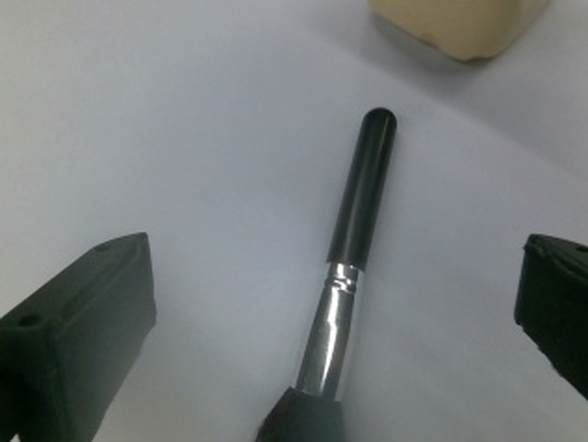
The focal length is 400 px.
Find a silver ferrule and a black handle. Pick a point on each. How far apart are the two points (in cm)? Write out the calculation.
Silver ferrule: at (319, 379), depth ≈ 14.8 cm
Black handle: at (349, 251), depth ≈ 16.5 cm
Offset across the image ≈ 4.8 cm
Depth offset = 16.5 − 14.8 = 1.7 cm
Straight-line distance = √(offset across the image² + depth offset²) = √(4.8² + 1.7²) = 5.1 cm
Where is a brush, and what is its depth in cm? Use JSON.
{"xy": [303, 422], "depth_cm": 13.9}
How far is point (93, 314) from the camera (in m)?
0.07
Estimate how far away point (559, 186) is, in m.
0.18
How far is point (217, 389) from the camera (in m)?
0.17
